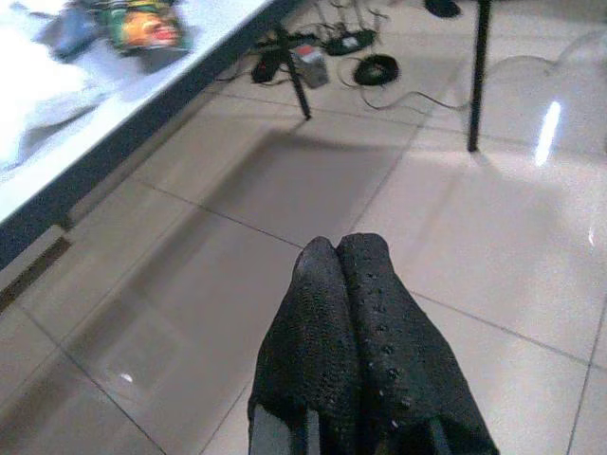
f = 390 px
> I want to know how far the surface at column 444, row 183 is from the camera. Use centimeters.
101.8 cm
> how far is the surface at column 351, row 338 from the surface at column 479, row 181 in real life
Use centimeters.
103.9 cm
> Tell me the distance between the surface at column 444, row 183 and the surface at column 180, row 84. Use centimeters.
90.5 cm
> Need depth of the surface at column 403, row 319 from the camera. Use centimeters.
6.5 cm
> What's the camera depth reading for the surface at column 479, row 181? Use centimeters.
99.4 cm
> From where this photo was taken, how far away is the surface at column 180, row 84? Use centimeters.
22.7 cm
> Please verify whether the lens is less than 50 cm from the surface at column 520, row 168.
nope
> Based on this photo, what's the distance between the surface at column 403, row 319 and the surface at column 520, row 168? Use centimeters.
108.3 cm
